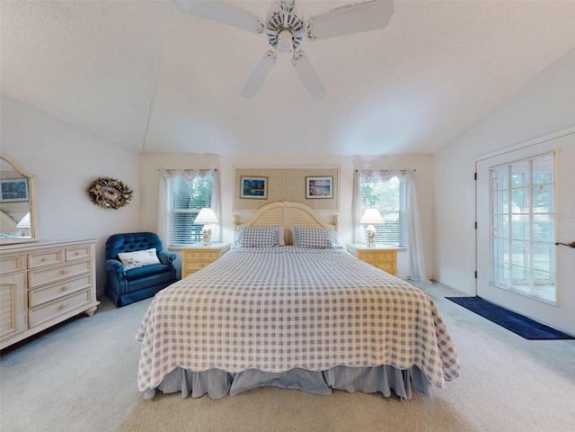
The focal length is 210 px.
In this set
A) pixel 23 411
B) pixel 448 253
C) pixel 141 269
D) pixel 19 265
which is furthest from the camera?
pixel 448 253

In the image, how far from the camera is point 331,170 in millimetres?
3859

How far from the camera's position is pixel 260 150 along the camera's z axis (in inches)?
146

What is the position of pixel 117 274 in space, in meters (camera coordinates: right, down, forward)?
(-2.18, 0.76, 2.74)

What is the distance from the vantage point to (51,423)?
1221mm

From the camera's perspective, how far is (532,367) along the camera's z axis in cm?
167

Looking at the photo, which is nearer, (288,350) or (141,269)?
(288,350)

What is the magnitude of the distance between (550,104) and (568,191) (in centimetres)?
94

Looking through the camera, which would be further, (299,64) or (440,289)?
(440,289)

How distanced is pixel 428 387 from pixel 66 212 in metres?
4.13

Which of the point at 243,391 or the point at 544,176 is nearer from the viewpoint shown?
the point at 243,391

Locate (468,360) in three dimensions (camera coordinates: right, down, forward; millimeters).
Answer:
(1493, 1189, 1759)

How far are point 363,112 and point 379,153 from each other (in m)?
1.19

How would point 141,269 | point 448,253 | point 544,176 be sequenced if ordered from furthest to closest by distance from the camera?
point 448,253 > point 141,269 > point 544,176

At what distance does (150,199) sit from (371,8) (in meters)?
4.13

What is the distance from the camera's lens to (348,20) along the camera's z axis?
1256 mm

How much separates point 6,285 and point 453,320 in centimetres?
428

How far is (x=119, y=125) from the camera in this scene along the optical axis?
117 inches

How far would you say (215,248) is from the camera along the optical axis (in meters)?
3.29

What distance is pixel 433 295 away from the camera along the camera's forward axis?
10.3 feet

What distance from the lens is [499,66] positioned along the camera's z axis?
2.25 meters

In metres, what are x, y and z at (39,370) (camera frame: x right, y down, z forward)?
(-1.90, 1.18, 1.63)

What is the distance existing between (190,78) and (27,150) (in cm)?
197
